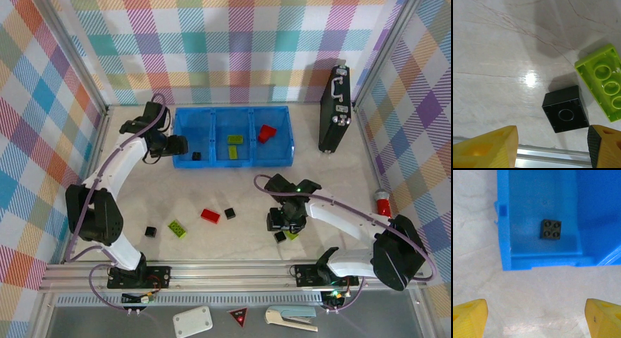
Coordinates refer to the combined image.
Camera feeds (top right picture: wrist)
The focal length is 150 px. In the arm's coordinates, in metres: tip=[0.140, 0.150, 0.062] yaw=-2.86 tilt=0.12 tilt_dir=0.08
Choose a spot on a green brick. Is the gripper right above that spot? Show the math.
Green brick: at (609, 83)
Spot straight below the gripper: (557, 102)
Gap right in the image ~ 0.041 m
Gap up in the image ~ 0.012 m
Image right, in the arm's axes = (cos(yaw), sin(yaw)) = (cos(-2.86), sin(-2.86)) = (-0.961, -0.278)
Image up, in the arm's axes = (-sin(yaw), cos(yaw)) = (0.278, -0.961)
Move = gap right * image right + gap up * image up = 0.041 * (-0.961, -0.278) + 0.012 * (0.278, -0.961) = (-0.036, -0.023) m
Target = tip + move = (0.140, 0.150) + (-0.036, -0.023) = (0.104, 0.127) m
Length of the move = sqrt((-0.036)**2 + (-0.023)**2) = 0.043 m
Lined up (within 0.02 m)? 0.043 >= 0.02, so no
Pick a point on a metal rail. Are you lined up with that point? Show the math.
Metal rail: at (544, 153)
Spot straight below the gripper: (557, 102)
Gap right in the image ~ -0.017 m
Gap up in the image ~ -0.094 m
Image right, in the arm's axes = (cos(yaw), sin(yaw)) = (cos(-2.86), sin(-2.86)) = (-0.961, -0.278)
Image up, in the arm's axes = (-sin(yaw), cos(yaw)) = (0.278, -0.961)
Move = gap right * image right + gap up * image up = -0.017 * (-0.961, -0.278) + (-0.094) * (0.278, -0.961) = (-0.010, 0.095) m
Target = tip + move = (0.140, 0.150) + (-0.010, 0.095) = (0.130, 0.245) m
Length of the move = sqrt((-0.010)**2 + 0.095**2) = 0.096 m
Lined up (within 0.02 m)? 0.096 >= 0.02, so no
